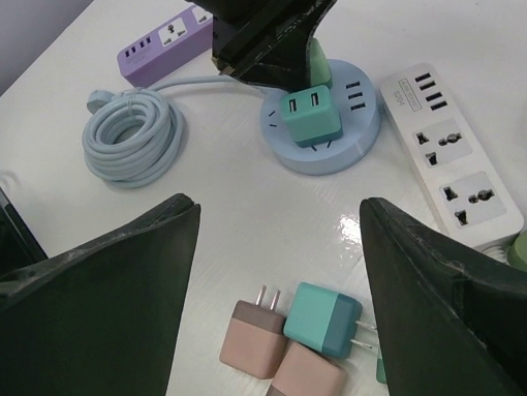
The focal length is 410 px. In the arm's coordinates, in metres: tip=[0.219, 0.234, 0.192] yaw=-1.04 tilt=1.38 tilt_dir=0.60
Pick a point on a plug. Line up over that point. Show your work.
Plug: pixel (253, 344)
Going straight down, the gripper lands at: (366, 292)
Gap right in the image ≈ -0.079 m
Gap up in the image ≈ -0.036 m
Image right, in the arm's axes = (cos(yaw), sin(yaw)) = (cos(-1.04), sin(-1.04)) = (0.506, -0.862)
Image up, in the arm's axes = (-sin(yaw), cos(yaw)) = (0.862, 0.506)
Move = gap right × image right + gap up × image up = -0.079 × (0.506, -0.862) + (-0.036) × (0.862, 0.506) = (-0.071, 0.050) m
Target = tip + move = (0.219, 0.234) + (-0.071, 0.050) = (0.148, 0.284) m
Length of the move = √((-0.071)² + 0.050²) = 0.087 m
Lined up before the move (within 0.02 m)? 0.087 ≥ 0.02, so no
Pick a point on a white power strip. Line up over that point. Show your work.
White power strip: pixel (471, 204)
Going straight down, the gripper lands at: (366, 292)
Gap right in the image ≈ 0.082 m
Gap up in the image ≈ 0.048 m
Image right, in the arm's axes = (cos(yaw), sin(yaw)) = (cos(-1.04), sin(-1.04)) = (0.506, -0.862)
Image up, in the arm's axes = (-sin(yaw), cos(yaw)) = (0.862, 0.506)
Move = gap right × image right + gap up × image up = 0.082 × (0.506, -0.862) + 0.048 × (0.862, 0.506) = (0.083, -0.046) m
Target = tip + move = (0.219, 0.234) + (0.083, -0.046) = (0.302, 0.188) m
Length of the move = √(0.083² + (-0.046)²) = 0.095 m
Lined up before the move (within 0.02 m)? 0.095 ≥ 0.02, so no
